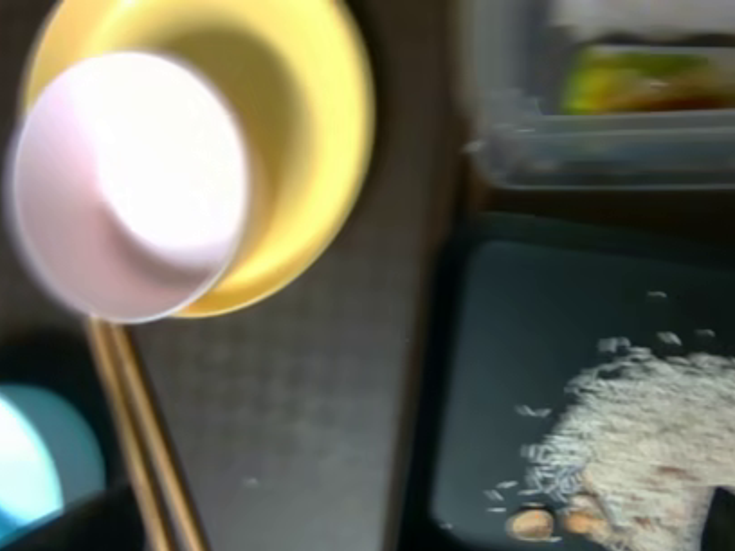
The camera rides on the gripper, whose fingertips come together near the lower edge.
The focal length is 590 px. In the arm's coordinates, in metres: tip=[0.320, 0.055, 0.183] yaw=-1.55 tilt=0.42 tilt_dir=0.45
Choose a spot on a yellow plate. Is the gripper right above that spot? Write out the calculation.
Yellow plate: pixel (272, 47)
Going straight down, the gripper lands at: (488, 374)
Error right in the image ≈ -0.107 m
Error up in the image ≈ 0.160 m
Image right, in the arm's axes = (cos(yaw), sin(yaw)) = (cos(-1.55), sin(-1.55)) = (0.021, -1.000)
Image up, in the arm's axes = (-sin(yaw), cos(yaw)) = (1.000, 0.021)
Move = error right * image right + error up * image up = -0.107 * (0.021, -1.000) + 0.160 * (1.000, 0.021) = (0.158, 0.110) m
Goal = tip + move = (0.320, 0.055) + (0.158, 0.110) = (0.478, 0.165) m
Length of the move = sqrt(0.158^2 + 0.110^2) = 0.193 m
Lined up (within 0.02 m)? 0.193 >= 0.02, so no
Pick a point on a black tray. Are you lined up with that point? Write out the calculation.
Black tray: pixel (546, 281)
Going straight down, the gripper lands at: (488, 374)
Error right in the image ≈ 0.026 m
Error up in the image ≈ 0.044 m
Image right, in the arm's axes = (cos(yaw), sin(yaw)) = (cos(-1.55), sin(-1.55)) = (0.021, -1.000)
Image up, in the arm's axes = (-sin(yaw), cos(yaw)) = (1.000, 0.021)
Move = error right * image right + error up * image up = 0.026 * (0.021, -1.000) + 0.044 * (1.000, 0.021) = (0.045, -0.025) m
Goal = tip + move = (0.320, 0.055) + (0.045, -0.025) = (0.365, 0.030) m
Length of the move = sqrt(0.045^2 + (-0.025)^2) = 0.051 m
Lined up (within 0.02 m)? 0.051 >= 0.02, so no
